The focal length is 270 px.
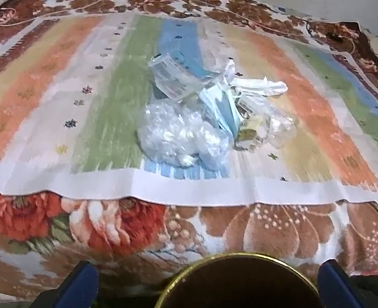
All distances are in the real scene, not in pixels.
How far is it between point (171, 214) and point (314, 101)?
19.49 inches

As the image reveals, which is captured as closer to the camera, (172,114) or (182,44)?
(172,114)

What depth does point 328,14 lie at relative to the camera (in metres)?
1.211

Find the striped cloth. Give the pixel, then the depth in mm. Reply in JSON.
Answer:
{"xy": [27, 109], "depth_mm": 443}

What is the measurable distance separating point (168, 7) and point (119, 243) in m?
1.039

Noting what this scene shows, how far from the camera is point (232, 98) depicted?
1.479 feet

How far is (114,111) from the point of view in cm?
46.4

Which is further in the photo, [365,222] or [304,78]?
[304,78]

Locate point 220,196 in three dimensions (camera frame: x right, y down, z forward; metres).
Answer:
(0.042, 0.055, 0.349)

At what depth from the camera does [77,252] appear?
1.046 ft

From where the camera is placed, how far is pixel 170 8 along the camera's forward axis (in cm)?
104.1

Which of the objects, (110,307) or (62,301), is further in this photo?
(110,307)

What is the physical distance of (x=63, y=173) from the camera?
344 mm

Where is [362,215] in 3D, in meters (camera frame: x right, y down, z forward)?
(0.280, 0.092, 0.364)

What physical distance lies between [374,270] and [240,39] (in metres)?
0.804

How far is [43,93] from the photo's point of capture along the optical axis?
0.488m

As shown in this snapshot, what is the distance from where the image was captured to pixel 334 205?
36.2cm

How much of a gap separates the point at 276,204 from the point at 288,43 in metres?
0.861

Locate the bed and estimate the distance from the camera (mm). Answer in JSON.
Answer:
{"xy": [159, 232], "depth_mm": 318}
